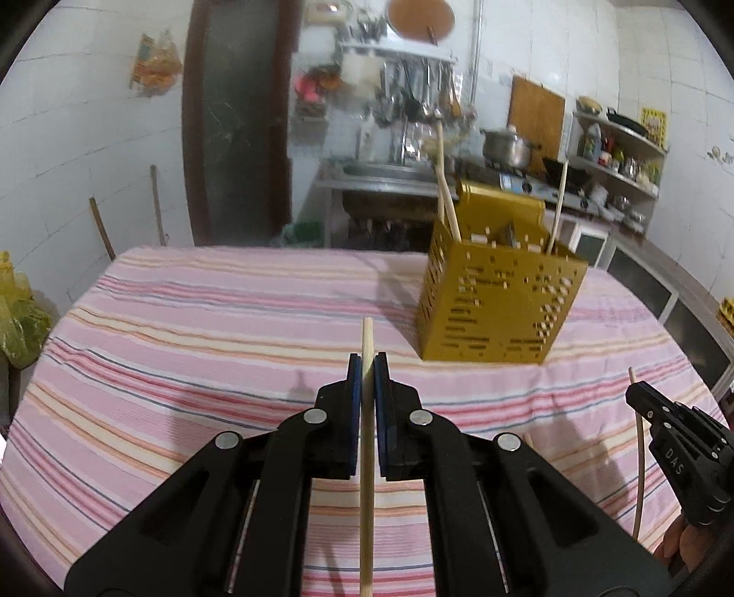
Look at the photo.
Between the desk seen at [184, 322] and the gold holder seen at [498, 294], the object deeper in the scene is the desk.
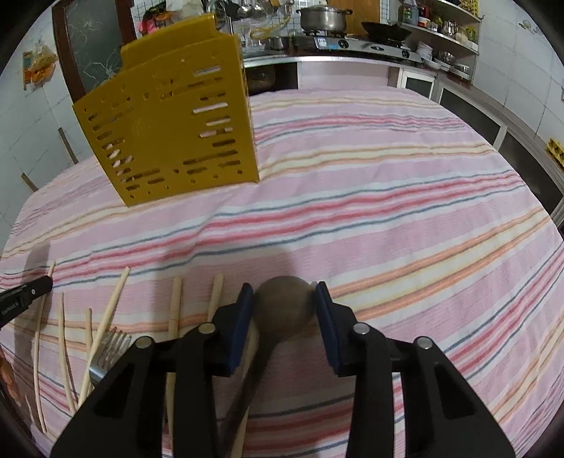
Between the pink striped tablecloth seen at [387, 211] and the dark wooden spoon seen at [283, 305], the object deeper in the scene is the pink striped tablecloth.
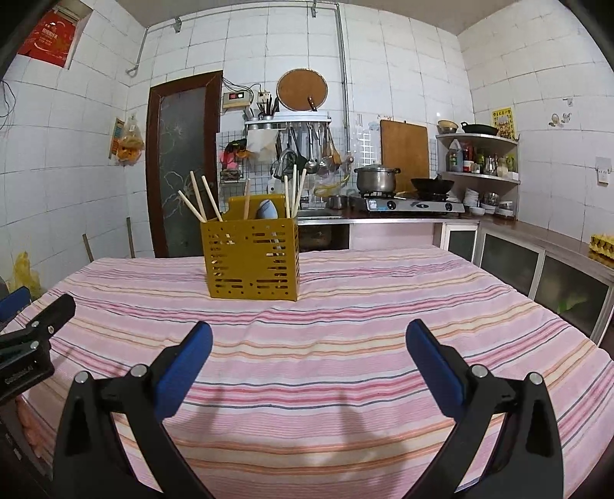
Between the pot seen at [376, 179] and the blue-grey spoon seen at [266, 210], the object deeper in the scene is the pot.
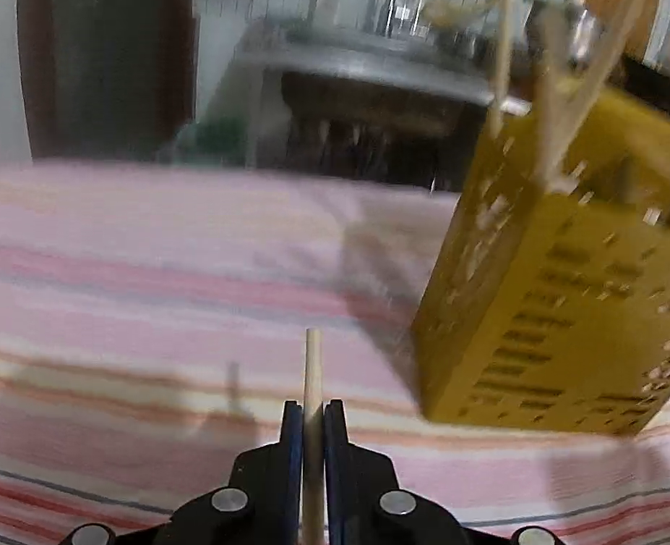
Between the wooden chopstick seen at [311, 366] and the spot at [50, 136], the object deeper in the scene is the spot at [50, 136].
